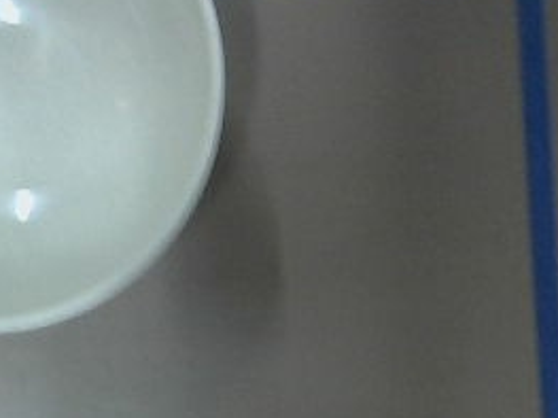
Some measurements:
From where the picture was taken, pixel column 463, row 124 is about fifteen inches away.
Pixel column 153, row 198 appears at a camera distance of thirteen inches.
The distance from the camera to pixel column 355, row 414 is fifteen inches.
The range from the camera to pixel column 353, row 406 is fifteen inches.
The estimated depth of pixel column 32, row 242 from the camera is fourteen inches.
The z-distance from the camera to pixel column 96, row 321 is fourteen inches.
